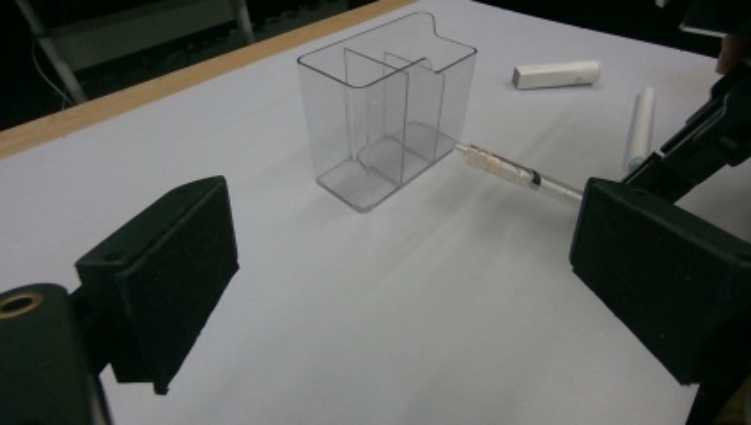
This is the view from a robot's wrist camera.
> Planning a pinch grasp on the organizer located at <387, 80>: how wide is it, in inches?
5.2 in
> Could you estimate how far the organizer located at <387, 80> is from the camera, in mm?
231 mm
